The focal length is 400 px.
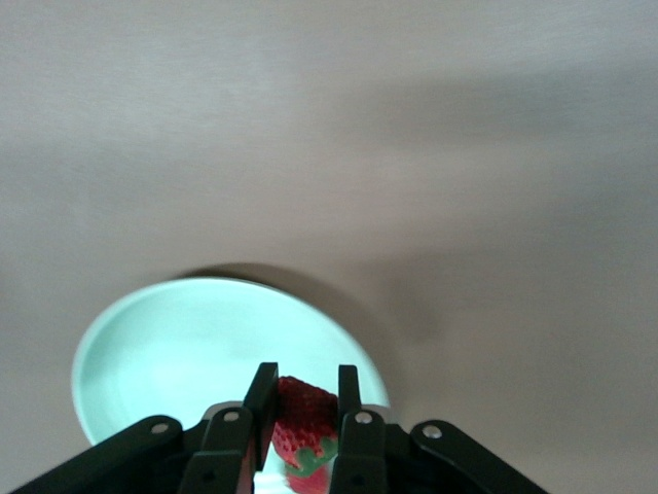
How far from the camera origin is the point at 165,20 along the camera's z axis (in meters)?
0.20

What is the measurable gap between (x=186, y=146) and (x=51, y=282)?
0.13 meters

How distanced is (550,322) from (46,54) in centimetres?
32.0

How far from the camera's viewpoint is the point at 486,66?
0.644ft

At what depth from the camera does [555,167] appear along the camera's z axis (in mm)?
212

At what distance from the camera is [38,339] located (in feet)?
0.89

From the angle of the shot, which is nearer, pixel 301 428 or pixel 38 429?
pixel 301 428

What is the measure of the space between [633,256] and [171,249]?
271mm

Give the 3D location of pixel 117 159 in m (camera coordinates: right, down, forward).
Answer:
(-0.121, -0.052, 0.223)

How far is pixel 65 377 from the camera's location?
0.919 feet

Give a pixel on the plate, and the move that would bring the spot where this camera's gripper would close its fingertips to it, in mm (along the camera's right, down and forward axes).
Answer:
(175, 349), offset (-93, 2, 96)

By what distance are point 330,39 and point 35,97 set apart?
0.529 ft

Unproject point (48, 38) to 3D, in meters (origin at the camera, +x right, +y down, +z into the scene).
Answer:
(-0.145, -0.109, 0.202)

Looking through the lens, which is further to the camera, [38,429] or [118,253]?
[38,429]

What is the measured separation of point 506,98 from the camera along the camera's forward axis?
20.1 centimetres

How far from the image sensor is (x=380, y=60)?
198 mm

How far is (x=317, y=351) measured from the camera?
0.832ft

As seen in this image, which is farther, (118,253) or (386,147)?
(118,253)
